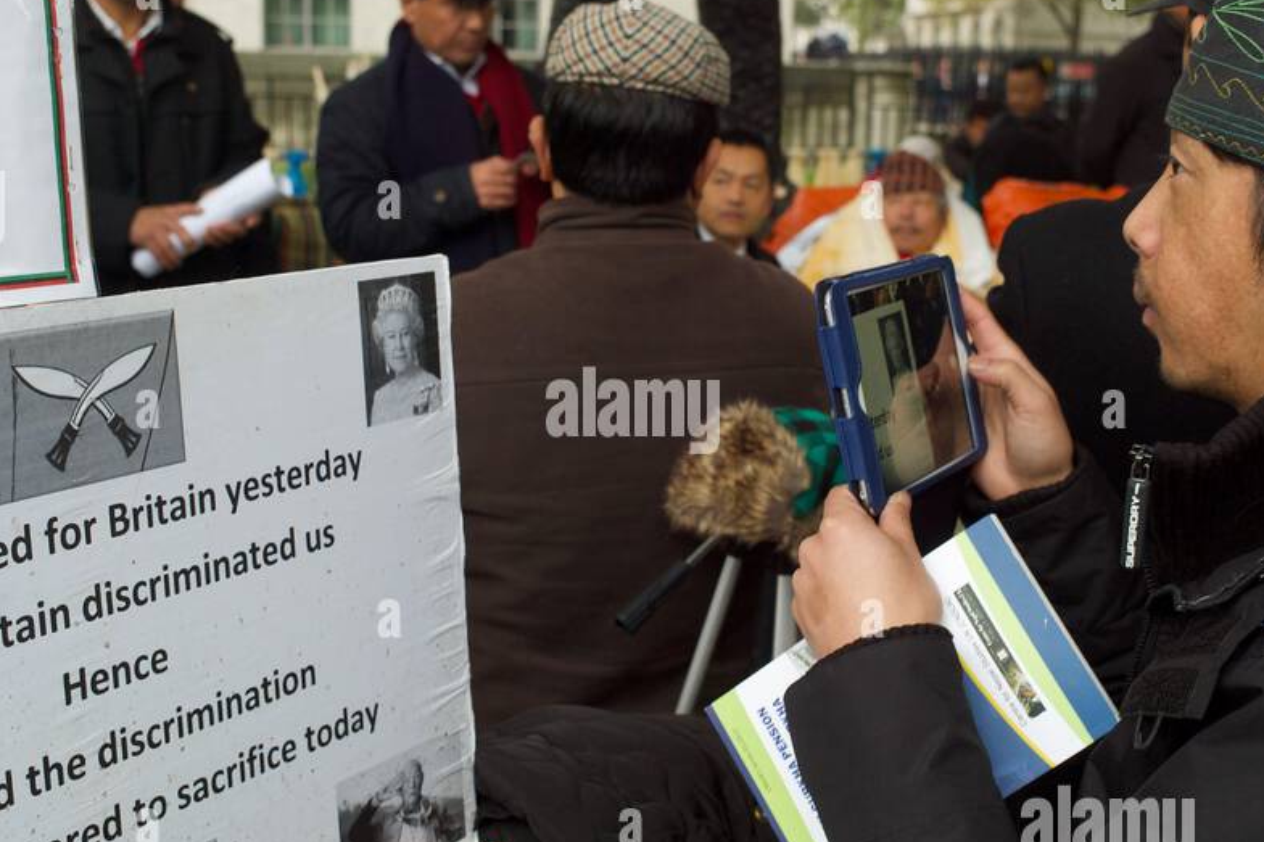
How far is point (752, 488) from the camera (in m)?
2.299
